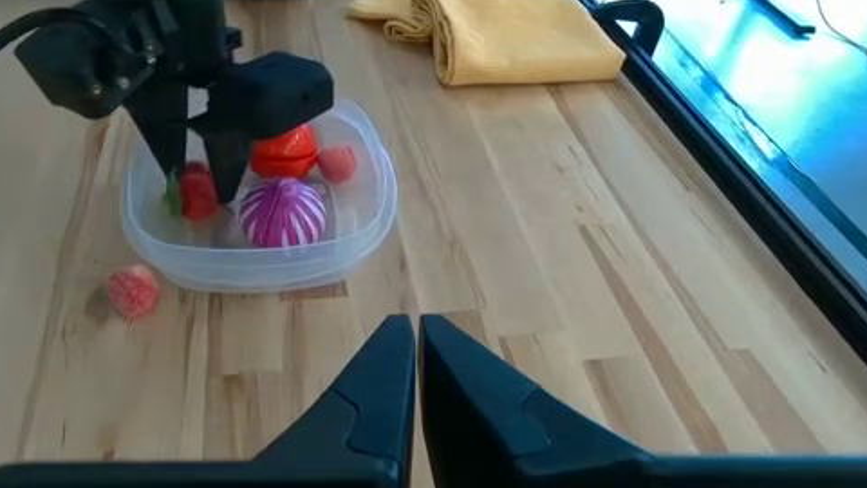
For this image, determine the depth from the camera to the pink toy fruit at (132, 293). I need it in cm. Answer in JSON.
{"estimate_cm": 35.0}
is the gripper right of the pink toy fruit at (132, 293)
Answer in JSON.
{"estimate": true}
